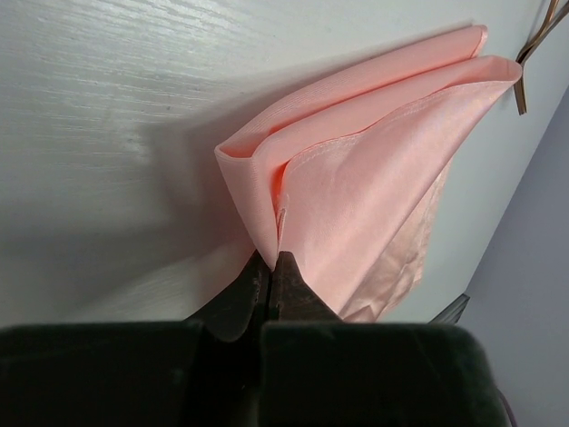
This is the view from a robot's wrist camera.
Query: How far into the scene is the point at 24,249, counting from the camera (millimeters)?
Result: About 100 mm.
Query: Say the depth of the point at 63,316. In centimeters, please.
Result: It's 11.8 cm away.
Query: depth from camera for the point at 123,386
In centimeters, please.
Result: Somewhere near 3.0 cm.
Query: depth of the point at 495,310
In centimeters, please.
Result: 69.9 cm.
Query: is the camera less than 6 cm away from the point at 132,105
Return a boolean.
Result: False
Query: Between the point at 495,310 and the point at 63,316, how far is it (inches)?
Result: 30.7 in
